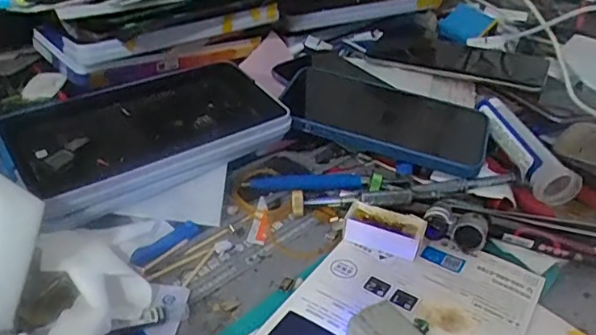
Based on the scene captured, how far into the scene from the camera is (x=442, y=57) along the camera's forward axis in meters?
0.760

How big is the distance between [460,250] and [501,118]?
15.1 centimetres

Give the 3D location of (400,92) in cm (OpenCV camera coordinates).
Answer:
(8.8, -6.5, 47.0)

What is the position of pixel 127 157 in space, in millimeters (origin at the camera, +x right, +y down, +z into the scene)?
(-113, -7, 351)

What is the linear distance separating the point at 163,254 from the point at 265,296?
68mm

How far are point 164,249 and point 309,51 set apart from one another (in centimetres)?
28.7

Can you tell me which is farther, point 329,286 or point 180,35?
point 180,35

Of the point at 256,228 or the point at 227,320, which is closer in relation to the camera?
the point at 227,320

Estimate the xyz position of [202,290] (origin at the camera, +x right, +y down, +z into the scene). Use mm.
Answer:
(-55, 71, 307)

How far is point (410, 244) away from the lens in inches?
12.65

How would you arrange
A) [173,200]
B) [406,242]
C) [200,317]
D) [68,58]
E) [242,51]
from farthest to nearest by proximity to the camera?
[242,51] → [68,58] → [173,200] → [406,242] → [200,317]

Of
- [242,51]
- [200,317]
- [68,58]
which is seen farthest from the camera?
[242,51]

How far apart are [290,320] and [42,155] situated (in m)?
0.194

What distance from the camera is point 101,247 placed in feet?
0.946

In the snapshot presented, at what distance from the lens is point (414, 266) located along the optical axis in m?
0.324

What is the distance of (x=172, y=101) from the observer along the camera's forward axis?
1.309 feet

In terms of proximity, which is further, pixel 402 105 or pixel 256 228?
pixel 402 105

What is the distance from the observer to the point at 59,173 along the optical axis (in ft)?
1.084

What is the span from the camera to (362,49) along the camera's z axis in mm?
538

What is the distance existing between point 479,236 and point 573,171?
12.1 centimetres

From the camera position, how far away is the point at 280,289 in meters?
0.304

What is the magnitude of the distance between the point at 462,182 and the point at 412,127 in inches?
4.82

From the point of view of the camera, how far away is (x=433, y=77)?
0.497 metres
